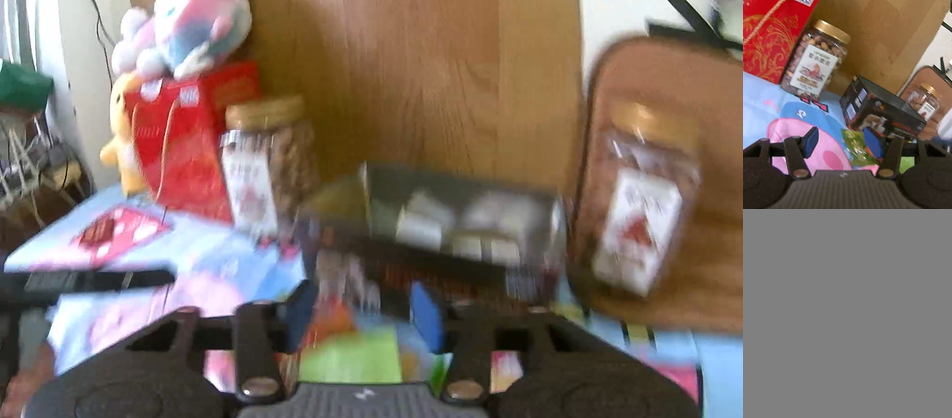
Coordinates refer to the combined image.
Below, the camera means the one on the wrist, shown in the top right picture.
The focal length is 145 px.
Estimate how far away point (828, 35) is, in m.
0.244
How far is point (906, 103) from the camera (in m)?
0.414
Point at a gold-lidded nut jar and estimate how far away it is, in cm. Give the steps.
Position in the image: (816, 62)
Edge pixels: (794, 50), (834, 70)
Size in pixels = √((834 - 794)² + (70 - 50)²) = 45 px
Physical size ≈ 8.3 cm
Depth = focal length × physical size / size in pixels = 145 × 8.3 / 45 = 26.7 cm
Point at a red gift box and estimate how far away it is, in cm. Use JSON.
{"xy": [756, 25], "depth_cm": 19.7}
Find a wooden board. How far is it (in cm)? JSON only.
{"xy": [878, 21], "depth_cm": 36.1}
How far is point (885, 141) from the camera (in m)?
0.096
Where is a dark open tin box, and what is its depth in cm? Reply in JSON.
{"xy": [880, 112], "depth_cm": 27.1}
